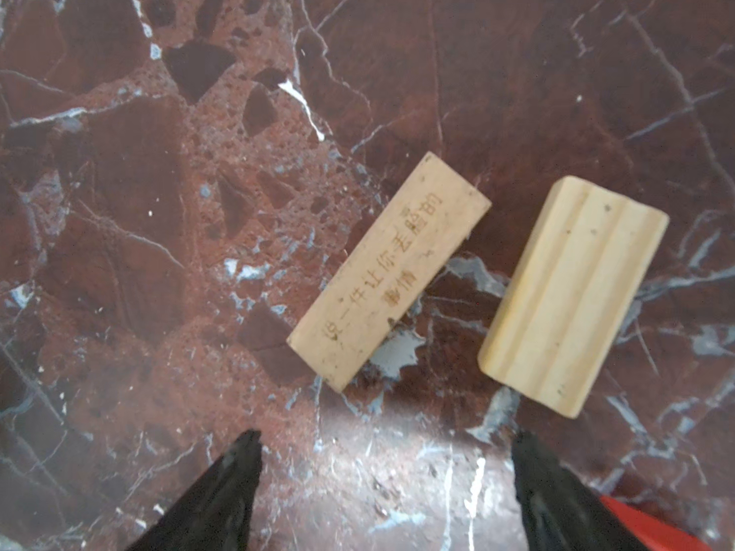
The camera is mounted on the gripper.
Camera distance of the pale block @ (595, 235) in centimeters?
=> 10 cm
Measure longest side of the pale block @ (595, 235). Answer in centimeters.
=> 6 cm
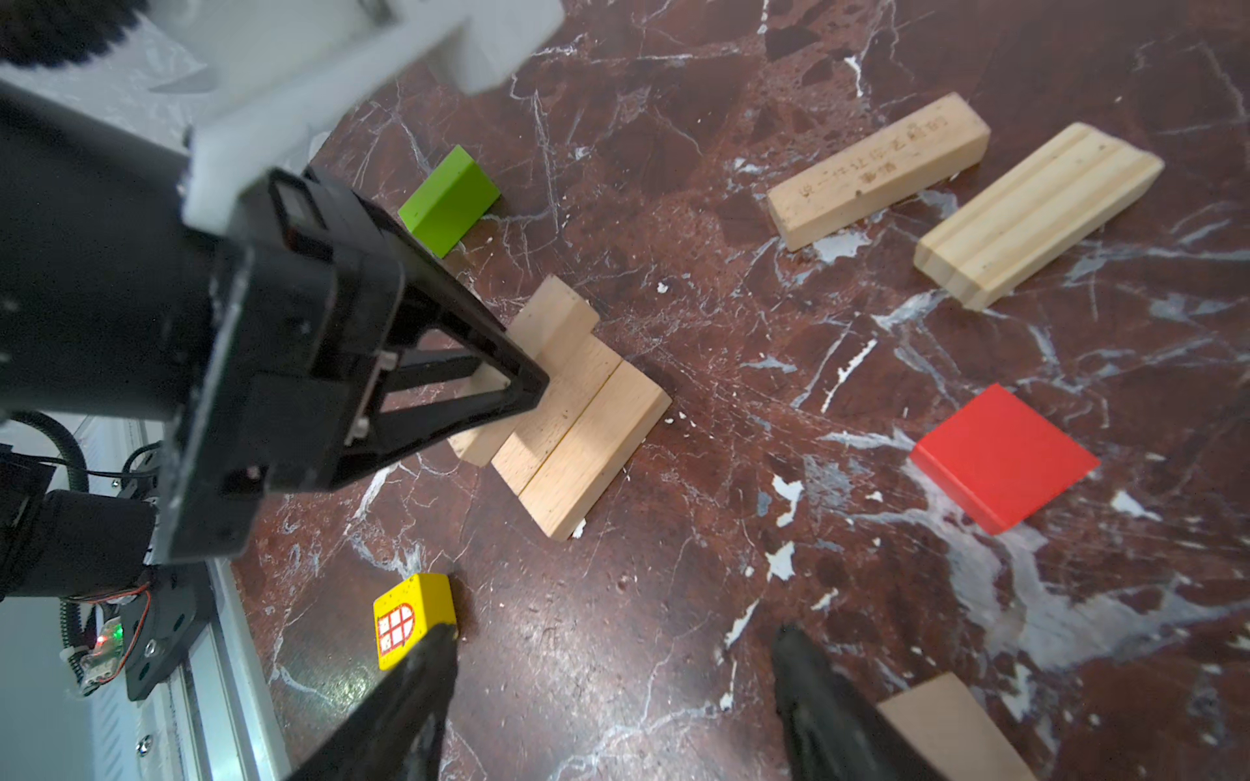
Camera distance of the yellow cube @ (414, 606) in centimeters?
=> 19 cm
